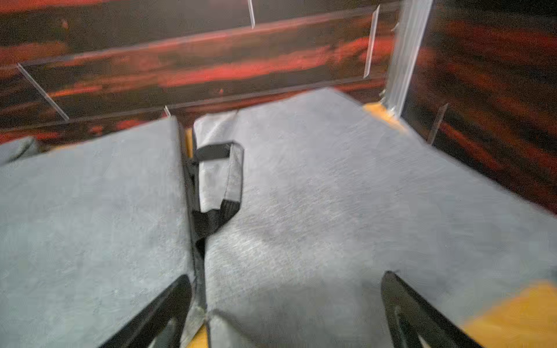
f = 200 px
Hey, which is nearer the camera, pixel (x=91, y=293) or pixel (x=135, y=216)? pixel (x=91, y=293)
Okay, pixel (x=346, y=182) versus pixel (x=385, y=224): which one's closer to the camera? pixel (x=385, y=224)
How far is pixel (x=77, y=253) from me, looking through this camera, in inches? 6.8 in
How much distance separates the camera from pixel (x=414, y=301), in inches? 2.9 in
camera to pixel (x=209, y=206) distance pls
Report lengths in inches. 7.6 in
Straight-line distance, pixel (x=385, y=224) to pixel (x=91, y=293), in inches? 9.2 in
